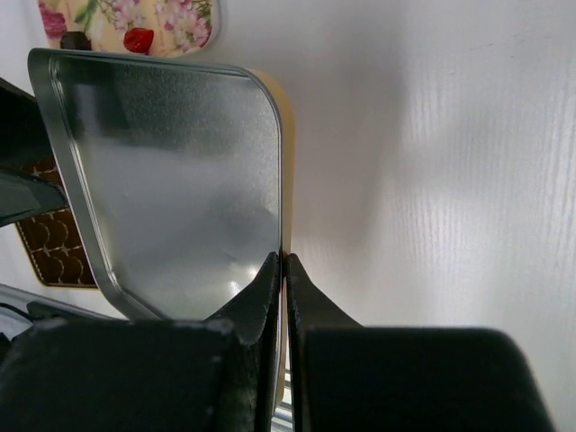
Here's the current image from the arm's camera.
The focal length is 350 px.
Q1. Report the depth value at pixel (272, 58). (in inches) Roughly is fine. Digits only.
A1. 10

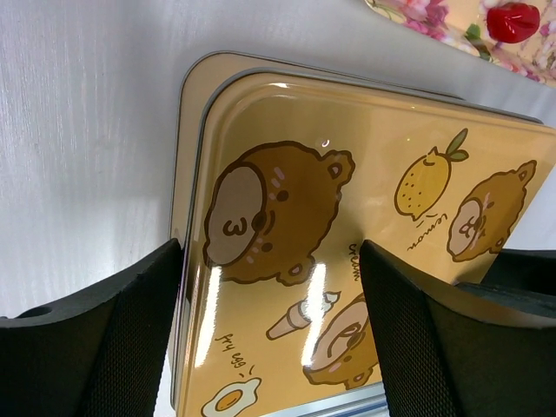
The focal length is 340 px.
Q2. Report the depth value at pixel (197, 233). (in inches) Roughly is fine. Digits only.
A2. 5

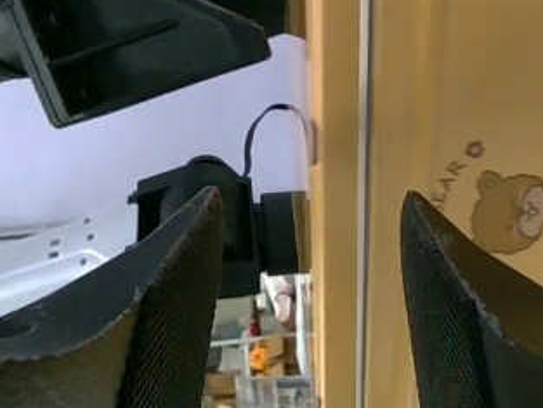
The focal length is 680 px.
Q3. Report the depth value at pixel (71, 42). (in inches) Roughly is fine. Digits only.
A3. 10

